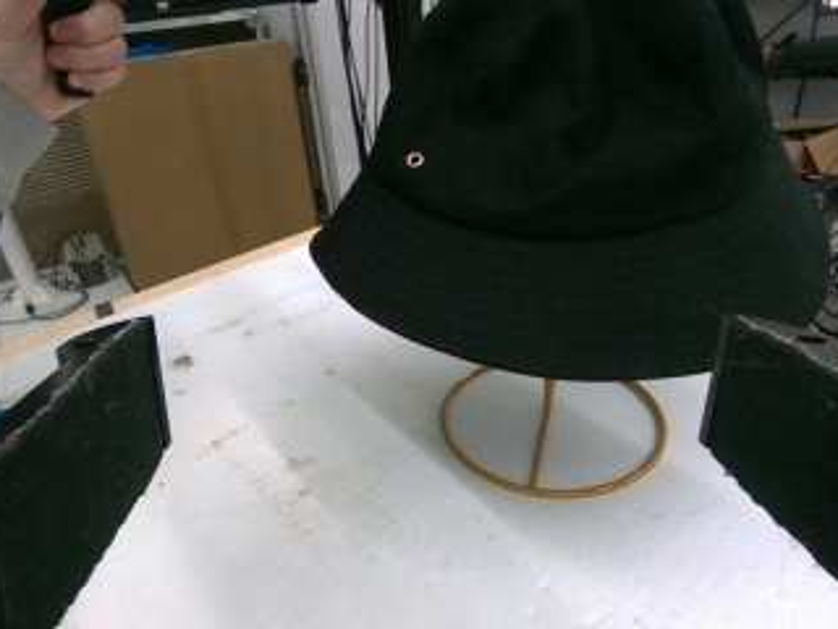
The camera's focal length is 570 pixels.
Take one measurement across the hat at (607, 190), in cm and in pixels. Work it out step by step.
True size ~ 23.5 cm
Opposite edges: (349, 190), (802, 190)
Size in the image = 802 - 349 = 453 px
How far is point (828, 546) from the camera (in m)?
0.069
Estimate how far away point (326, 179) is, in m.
2.282
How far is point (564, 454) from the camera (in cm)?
38.4
